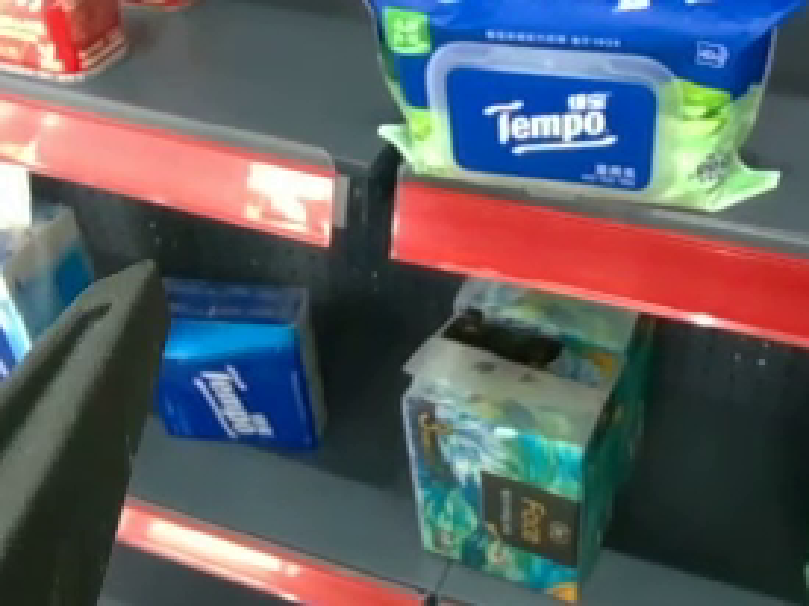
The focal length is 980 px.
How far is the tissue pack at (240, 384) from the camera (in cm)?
83.6
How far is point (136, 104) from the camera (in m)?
0.51
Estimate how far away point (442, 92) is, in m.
0.44
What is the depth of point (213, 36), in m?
0.58
